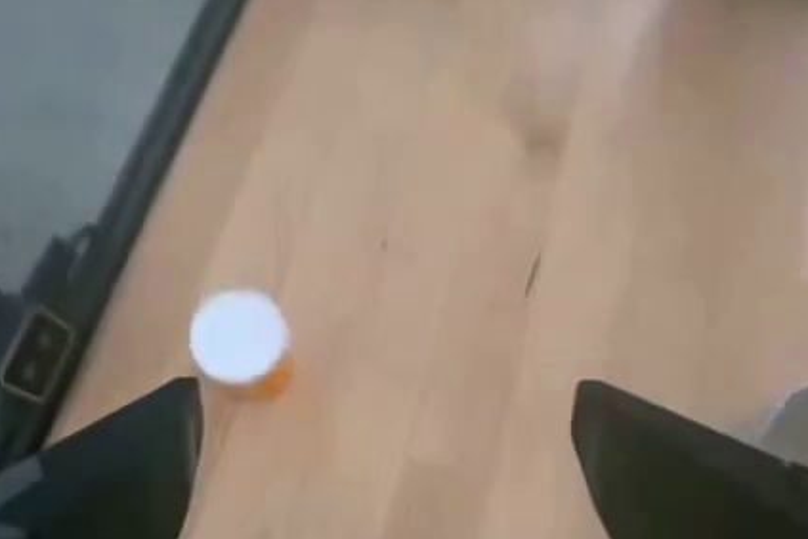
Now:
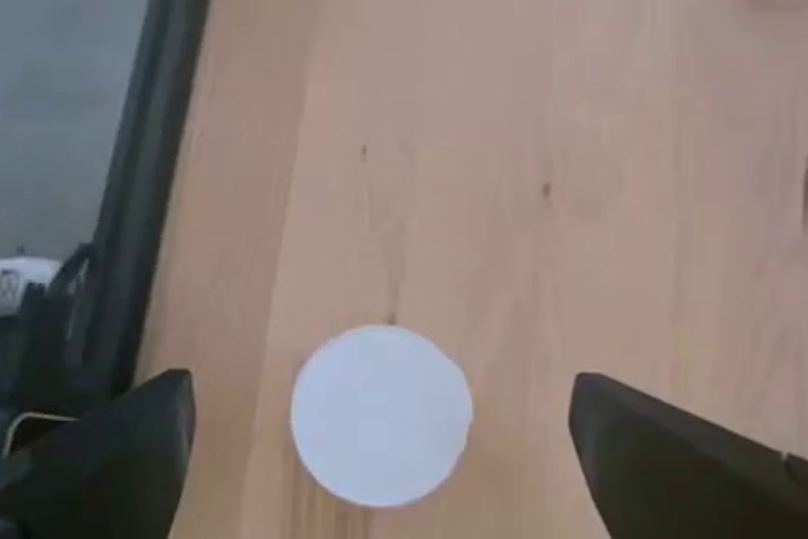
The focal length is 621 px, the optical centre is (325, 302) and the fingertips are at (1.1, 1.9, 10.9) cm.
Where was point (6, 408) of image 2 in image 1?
[25, 299]
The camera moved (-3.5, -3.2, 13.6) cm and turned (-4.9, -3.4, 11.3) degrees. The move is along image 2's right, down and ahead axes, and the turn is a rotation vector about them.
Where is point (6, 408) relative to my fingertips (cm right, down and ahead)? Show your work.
Same point in image 1: (25, 299)
Lens distortion: small
Corrected for the turn = (25, 299) rotated by (4.9, 3.4, -11.3) degrees = (69, 301)
Disparity in y = 301 - 408 = -107 px
Pixels from centre = 301 - 302 = -1 px
Depth = (focal length * move down - pixels from centre * move ahead) / disparity = (621 * (-3.2) - (-1) * 13.6) / (-107) = (-1987.2 - (-13.6)) / (-107) = -1973.6 / (-107) = 18.4 cm
Right of the camera = (x - centre x) * depth / focal length = (6 - 325) * 18.4 / 621 = -9.5 cm
Down from the camera = (y - centre y) * depth / focal length = (408 - 302) * 18.4 / 621 = 3.1 cm
From the fingertips = (right, down, depth) - fingertips = (-9.5, 3.1, 18.4) - (1.1, 1.9, 10.9) = (-10.6, 1.2, 7.5) cm
Between the fingers? no
